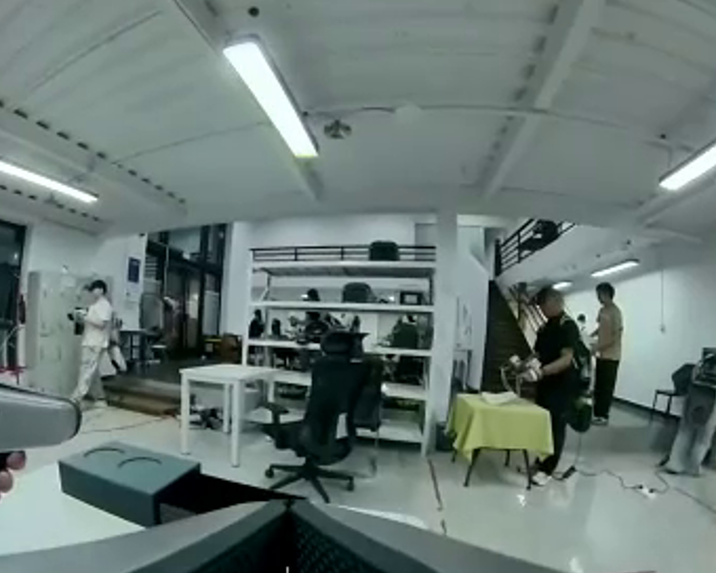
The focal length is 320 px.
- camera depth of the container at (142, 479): 0.38 metres
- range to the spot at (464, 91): 2.30 metres
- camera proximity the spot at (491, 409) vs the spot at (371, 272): the spot at (491, 409)
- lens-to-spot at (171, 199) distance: 3.93 metres
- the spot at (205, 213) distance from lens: 4.28 metres
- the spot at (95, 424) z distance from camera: 2.50 metres
